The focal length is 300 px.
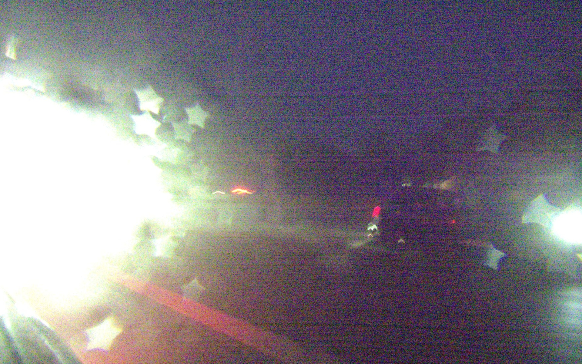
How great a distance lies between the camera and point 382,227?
264 inches

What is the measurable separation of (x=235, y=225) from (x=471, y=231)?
738cm

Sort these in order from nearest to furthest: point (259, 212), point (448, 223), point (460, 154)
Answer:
1. point (448, 223)
2. point (259, 212)
3. point (460, 154)

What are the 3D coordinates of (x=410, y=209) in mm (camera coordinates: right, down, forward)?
(2619, 591, 6367)

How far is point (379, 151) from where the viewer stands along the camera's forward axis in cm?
6066

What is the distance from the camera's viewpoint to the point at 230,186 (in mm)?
2378

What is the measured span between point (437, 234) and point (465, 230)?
1.90 ft

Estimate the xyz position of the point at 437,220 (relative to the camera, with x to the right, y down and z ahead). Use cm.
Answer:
(296, 74, 591)

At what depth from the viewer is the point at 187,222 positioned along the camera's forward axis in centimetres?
1182

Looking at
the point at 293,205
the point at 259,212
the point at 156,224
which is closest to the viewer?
the point at 156,224

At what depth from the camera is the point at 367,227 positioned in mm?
6895

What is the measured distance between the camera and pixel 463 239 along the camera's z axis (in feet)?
18.7

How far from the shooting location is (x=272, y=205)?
1935 centimetres

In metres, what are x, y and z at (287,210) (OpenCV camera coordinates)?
(0.07, 1.61, 16.68)

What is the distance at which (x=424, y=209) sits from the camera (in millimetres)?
6325

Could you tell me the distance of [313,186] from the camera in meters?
57.1

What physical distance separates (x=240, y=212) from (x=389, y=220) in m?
11.1

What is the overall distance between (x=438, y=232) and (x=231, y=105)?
5.31 m

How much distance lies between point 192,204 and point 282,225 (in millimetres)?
15983

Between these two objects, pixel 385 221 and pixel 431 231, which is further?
pixel 385 221

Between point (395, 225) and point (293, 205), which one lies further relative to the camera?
point (293, 205)

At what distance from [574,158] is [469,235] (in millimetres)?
58931

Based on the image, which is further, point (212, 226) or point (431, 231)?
point (212, 226)
